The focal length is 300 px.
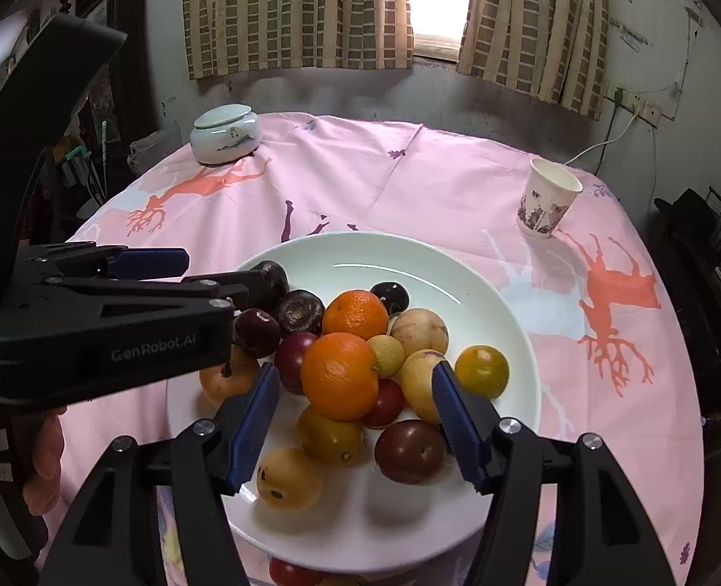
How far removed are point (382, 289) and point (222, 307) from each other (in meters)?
0.16

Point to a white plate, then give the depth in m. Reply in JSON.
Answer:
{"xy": [508, 314], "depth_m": 0.210}

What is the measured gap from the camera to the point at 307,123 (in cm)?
55.6

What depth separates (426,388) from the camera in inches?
6.10

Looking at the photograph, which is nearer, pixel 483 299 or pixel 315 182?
pixel 483 299

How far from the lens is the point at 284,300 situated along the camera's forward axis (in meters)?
0.22

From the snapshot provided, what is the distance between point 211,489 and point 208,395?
0.452 feet

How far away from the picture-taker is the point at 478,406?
3.47 inches

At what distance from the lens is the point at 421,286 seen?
0.25 m

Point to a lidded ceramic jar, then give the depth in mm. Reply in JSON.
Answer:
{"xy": [225, 136], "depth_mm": 416}

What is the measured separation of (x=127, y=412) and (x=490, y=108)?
113.8 cm

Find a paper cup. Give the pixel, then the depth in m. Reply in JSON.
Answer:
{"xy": [550, 199], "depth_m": 0.279}

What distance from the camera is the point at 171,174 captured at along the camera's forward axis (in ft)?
1.42

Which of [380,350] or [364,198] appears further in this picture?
[364,198]

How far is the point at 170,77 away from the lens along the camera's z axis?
0.96 m

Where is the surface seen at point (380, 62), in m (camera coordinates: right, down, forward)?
(0.064, -0.705, 0.724)

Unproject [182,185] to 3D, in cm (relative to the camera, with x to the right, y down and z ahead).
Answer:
(-29.3, -17.8, 41.1)

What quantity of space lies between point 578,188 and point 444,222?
0.18 m

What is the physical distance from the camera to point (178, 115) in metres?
1.11

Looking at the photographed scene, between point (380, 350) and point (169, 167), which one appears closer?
point (380, 350)
